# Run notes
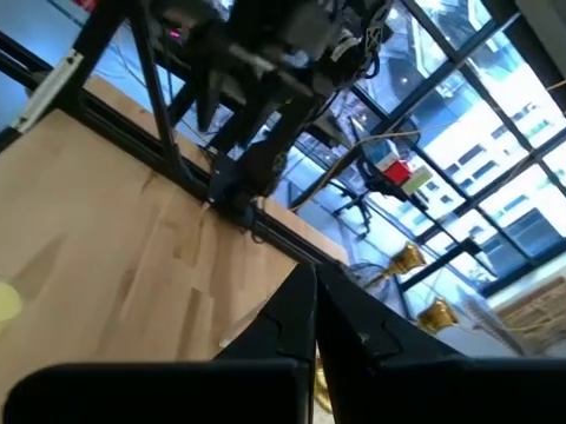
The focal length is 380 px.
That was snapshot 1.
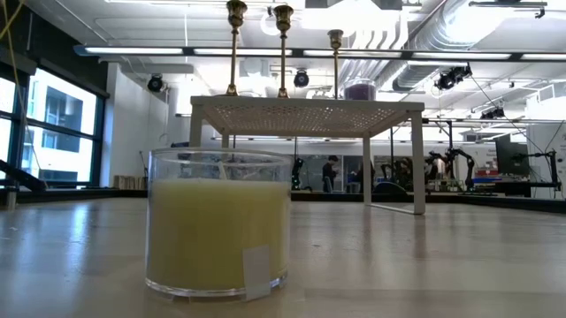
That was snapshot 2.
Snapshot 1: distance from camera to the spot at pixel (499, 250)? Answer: 5.0 meters.
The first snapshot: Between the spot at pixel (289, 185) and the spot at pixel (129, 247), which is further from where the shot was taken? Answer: The spot at pixel (289, 185).
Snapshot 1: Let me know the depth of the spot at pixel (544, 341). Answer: 5.1 meters.
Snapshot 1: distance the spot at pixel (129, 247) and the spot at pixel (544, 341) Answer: 6.1 meters.
